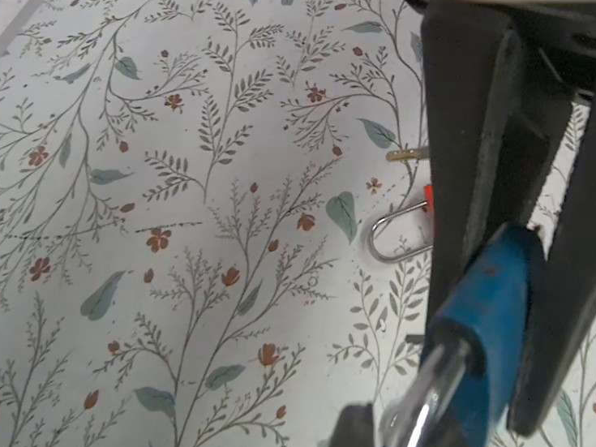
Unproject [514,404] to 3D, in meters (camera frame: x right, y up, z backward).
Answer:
(0.045, -0.034, -0.113)

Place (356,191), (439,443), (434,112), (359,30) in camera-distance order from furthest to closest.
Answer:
(359,30) > (356,191) > (434,112) > (439,443)

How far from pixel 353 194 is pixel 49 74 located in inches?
11.44

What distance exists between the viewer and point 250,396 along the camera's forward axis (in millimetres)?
334

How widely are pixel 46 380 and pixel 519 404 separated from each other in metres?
0.327

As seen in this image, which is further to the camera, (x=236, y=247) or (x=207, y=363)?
(x=236, y=247)

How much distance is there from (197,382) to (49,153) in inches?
8.45

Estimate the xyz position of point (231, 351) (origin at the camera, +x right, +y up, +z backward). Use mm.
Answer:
(-35, -66, -348)

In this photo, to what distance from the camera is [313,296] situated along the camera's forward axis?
0.345 metres

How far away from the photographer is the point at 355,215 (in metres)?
0.358

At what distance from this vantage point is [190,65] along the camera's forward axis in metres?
0.451

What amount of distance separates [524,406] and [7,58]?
52.5 centimetres

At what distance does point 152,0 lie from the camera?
0.497m

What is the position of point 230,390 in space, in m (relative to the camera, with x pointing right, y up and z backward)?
(-0.034, -0.084, -0.339)

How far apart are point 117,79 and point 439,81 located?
40.7 centimetres

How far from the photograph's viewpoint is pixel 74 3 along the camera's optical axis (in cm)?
52.1

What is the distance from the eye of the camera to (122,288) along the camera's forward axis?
1.268 feet

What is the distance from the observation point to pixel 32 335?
1.286 feet

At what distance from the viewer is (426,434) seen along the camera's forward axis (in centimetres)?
8.7

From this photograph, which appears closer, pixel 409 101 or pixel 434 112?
pixel 434 112

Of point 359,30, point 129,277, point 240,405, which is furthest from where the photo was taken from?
point 359,30

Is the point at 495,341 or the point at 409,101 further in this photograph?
the point at 409,101

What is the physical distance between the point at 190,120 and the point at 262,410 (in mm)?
205
